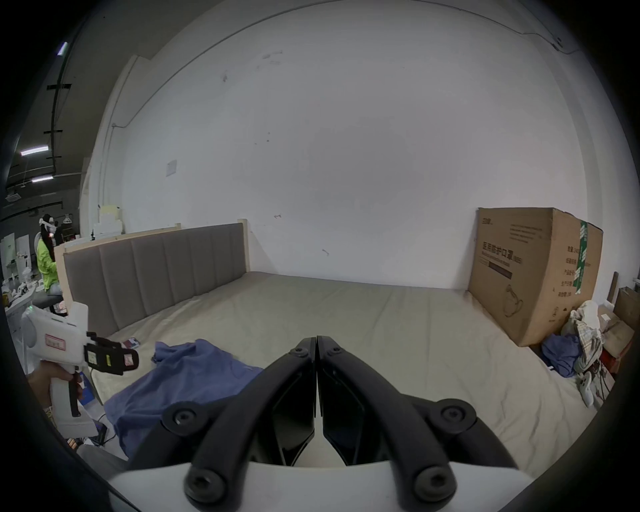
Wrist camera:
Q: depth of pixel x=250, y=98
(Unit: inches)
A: 43.1 inches
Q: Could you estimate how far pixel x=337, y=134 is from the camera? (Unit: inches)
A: 39.3 inches
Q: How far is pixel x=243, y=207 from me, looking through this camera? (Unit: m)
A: 1.295 meters
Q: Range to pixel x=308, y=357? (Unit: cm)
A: 8.1 centimeters
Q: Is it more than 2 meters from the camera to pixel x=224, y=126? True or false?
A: false
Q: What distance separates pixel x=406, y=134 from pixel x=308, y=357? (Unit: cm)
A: 120.8 centimeters
